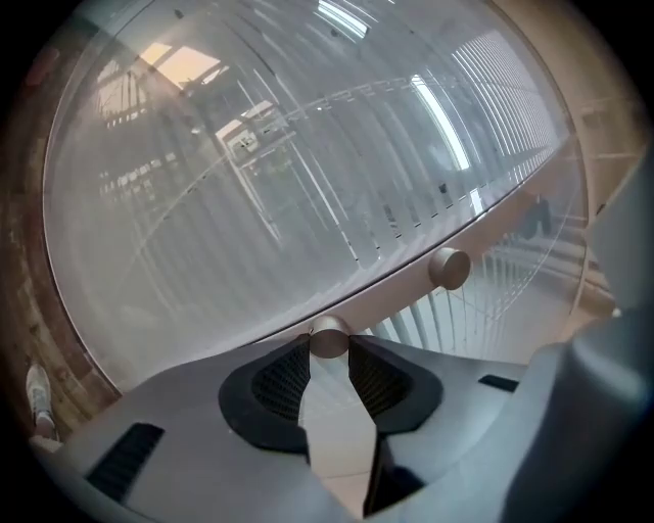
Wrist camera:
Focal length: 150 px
Tell me if the spot at x=367, y=316 is nearer to the camera than 0.09 m.
no
Where along the depth axis is the spot at x=375, y=355, counting from the camera, in metres? Just the number.
0.073
For this image, determine the depth of the spot at x=337, y=335. I need it in metres. Just the number.
0.105
How far would I have to move to get from the spot at x=337, y=335 to the spot at x=375, y=355 in a straight line, in metres? Just the number.
0.037
